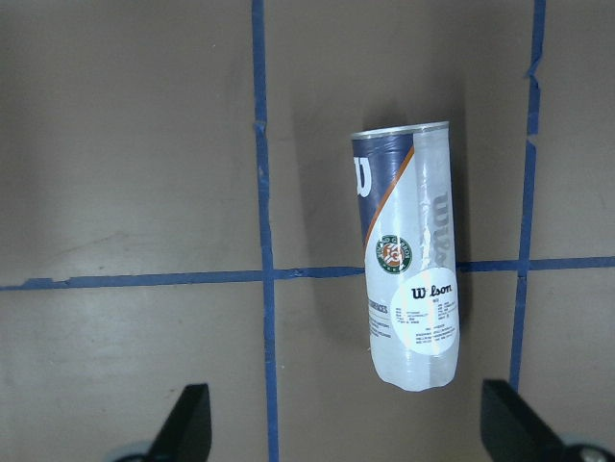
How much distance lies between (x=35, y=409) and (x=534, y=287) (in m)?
0.484

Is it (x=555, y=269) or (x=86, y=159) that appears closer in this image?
(x=86, y=159)

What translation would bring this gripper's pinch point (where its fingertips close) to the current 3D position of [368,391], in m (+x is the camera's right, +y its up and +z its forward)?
(0.043, -0.098, 0.271)

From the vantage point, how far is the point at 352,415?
1.425ft

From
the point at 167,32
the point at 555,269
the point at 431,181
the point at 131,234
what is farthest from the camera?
the point at 555,269

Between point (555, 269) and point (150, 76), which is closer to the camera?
point (150, 76)

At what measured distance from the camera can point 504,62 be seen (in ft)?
1.243

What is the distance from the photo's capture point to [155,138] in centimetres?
37.4

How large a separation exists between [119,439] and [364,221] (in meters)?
0.315

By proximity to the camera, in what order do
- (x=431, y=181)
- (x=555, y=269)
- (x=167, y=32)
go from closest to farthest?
(x=431, y=181)
(x=167, y=32)
(x=555, y=269)

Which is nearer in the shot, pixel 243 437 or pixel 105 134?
pixel 105 134

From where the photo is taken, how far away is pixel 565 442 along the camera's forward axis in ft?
1.490

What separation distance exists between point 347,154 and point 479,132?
118 millimetres

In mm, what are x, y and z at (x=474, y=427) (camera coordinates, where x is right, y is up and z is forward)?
(162, -201, 445)

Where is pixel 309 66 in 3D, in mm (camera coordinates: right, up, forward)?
(-3, 134, 370)

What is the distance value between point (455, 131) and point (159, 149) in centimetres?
25.5

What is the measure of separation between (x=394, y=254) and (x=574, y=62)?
23.6 cm

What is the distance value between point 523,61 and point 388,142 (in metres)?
0.162

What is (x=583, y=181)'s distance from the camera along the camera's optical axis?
1.321 ft

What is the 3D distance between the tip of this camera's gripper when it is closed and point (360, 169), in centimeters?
21.0

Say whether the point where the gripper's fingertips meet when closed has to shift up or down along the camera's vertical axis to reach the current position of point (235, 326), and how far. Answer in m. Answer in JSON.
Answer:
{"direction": "down", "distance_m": 0.031}

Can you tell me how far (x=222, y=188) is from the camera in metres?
0.385

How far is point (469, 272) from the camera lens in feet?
1.358

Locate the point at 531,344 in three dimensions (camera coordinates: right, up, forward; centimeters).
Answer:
(21.2, -11.3, 43.1)

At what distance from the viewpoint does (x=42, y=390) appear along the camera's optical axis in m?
0.410

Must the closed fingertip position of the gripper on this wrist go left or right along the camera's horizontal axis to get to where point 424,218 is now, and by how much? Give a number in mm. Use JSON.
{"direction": "right", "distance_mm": 72}

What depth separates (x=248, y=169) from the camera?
1.259 feet
